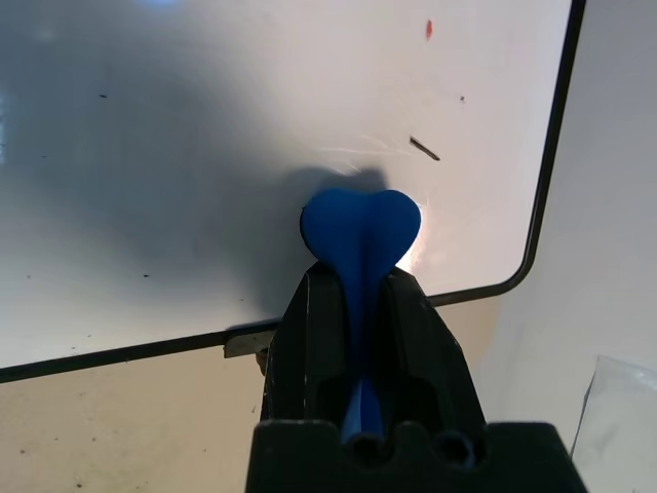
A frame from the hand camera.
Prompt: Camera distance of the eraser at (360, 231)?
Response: 117 mm

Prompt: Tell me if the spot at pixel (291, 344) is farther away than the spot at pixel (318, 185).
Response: no

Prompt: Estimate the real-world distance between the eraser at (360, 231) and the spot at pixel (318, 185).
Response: 25 mm

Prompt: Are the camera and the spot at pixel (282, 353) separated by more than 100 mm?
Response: no

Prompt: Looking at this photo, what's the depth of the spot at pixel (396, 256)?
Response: 115 mm

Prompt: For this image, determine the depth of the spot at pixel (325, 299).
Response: 100 mm

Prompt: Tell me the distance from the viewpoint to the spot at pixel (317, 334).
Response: 89 mm

